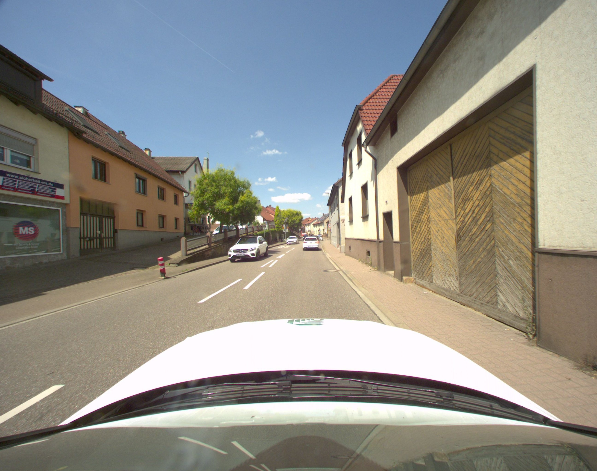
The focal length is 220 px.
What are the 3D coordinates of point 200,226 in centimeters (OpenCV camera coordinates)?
(-1476, -108, 3233)

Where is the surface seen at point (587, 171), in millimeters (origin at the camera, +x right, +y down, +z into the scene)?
(2818, -610, 2212)

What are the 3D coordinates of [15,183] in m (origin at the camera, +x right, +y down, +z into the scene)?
(-11.67, -2.05, 9.08)

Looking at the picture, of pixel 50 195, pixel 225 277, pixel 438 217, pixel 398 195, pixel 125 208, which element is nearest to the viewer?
pixel 438 217

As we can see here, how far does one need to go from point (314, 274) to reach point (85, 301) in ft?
22.4

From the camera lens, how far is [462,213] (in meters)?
4.46

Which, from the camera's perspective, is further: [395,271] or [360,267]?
[360,267]

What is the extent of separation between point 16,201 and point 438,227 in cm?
1552

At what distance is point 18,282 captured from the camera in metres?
7.38

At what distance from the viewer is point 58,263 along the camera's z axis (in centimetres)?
1041

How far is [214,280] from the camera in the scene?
8.23 metres

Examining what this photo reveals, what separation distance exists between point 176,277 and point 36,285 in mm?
3950

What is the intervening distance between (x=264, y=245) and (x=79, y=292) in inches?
417

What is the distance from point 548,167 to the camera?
2.57m

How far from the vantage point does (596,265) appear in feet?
7.05

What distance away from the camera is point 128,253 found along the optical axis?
14431mm

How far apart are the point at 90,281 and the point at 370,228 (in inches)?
433

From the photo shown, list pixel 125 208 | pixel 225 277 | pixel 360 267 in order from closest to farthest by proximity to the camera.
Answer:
pixel 225 277, pixel 360 267, pixel 125 208

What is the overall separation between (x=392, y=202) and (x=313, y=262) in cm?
699

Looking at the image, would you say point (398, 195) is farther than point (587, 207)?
Yes

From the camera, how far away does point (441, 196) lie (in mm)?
5119

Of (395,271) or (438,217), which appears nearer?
(438,217)

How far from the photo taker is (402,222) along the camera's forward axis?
6728 mm
